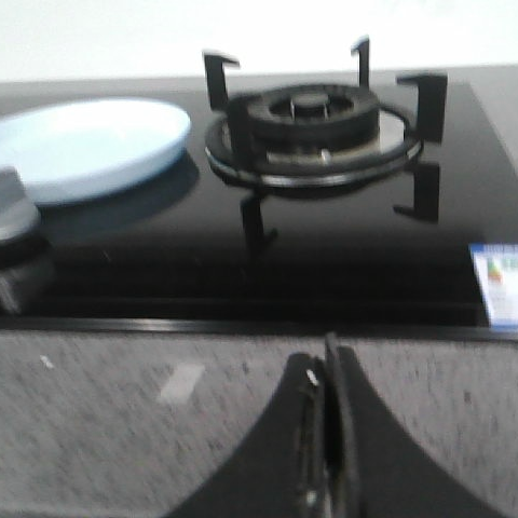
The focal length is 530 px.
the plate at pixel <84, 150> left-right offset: Left by 19.7 centimetres.
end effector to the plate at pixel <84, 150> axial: 35.0 centimetres.
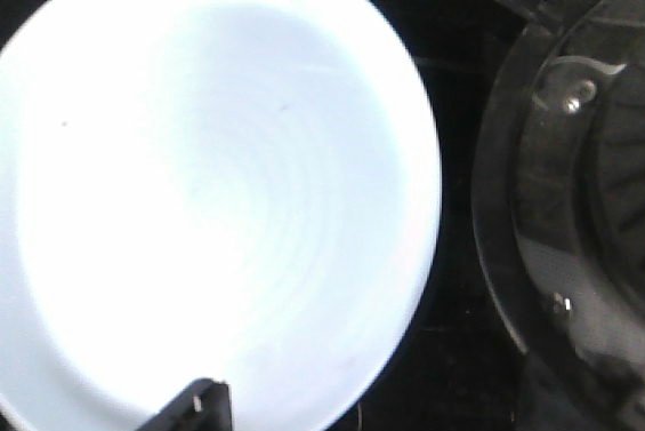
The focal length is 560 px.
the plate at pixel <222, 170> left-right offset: Left by 5.5 centimetres.
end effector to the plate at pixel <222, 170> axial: 10.8 centimetres.
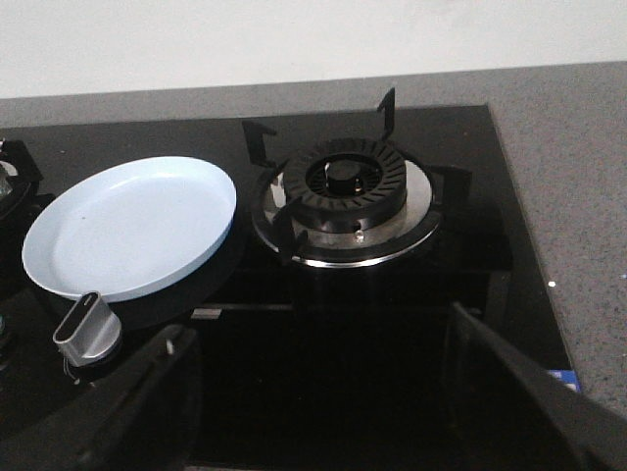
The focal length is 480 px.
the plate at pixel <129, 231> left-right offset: Left by 17.1 centimetres.
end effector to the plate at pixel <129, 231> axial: 31.4 centimetres.
